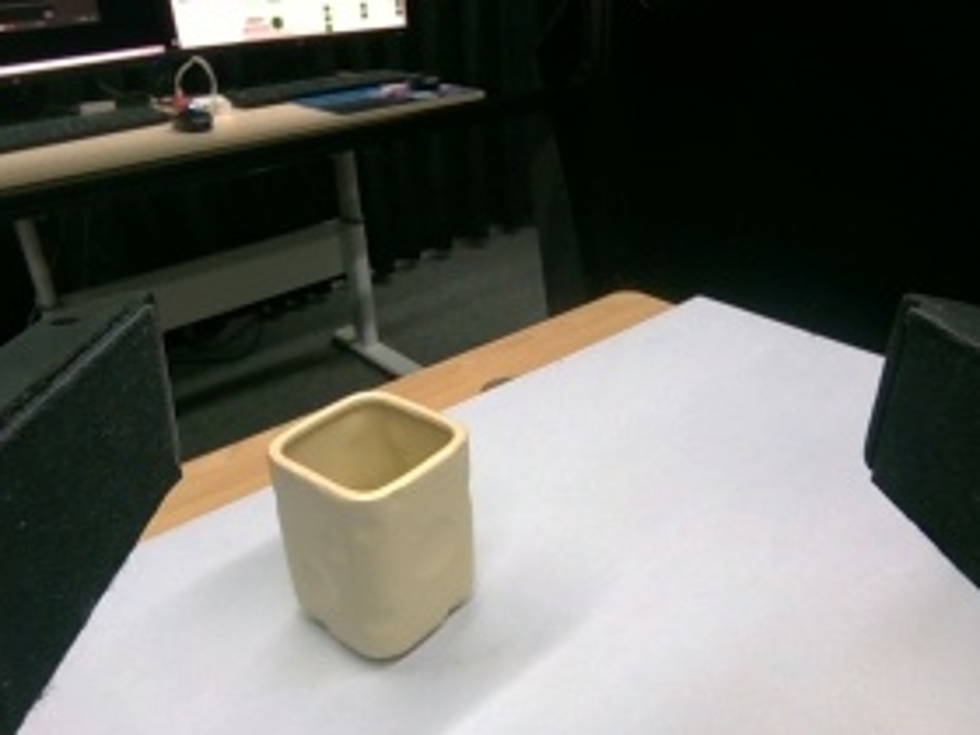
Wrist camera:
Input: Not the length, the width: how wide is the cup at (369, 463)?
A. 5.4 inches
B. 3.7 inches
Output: B.
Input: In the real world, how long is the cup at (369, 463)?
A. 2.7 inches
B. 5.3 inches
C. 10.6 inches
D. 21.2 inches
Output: B.
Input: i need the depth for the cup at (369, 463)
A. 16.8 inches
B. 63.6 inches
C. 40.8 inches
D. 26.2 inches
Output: A.
